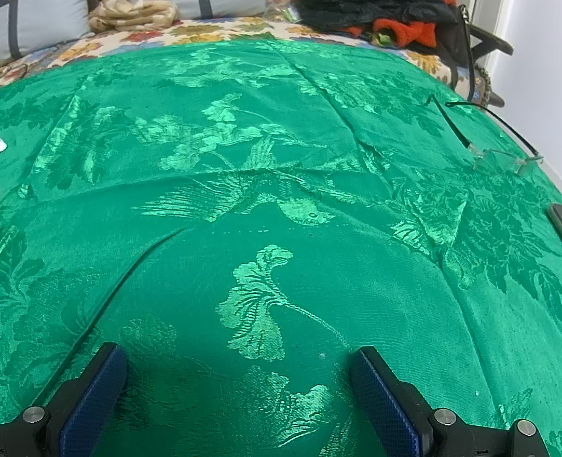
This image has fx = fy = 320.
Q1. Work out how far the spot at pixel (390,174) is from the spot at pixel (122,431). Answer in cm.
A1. The distance is about 20.6 centimetres.

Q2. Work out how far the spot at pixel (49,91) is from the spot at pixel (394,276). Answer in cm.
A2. The distance is about 40.8 centimetres.

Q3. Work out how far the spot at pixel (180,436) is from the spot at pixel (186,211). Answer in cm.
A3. The distance is about 11.0 centimetres.

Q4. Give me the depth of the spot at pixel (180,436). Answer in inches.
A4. 3.5 inches, roughly.

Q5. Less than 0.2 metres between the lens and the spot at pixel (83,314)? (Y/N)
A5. Y

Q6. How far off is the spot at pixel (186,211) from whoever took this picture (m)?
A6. Approximately 0.162 metres.

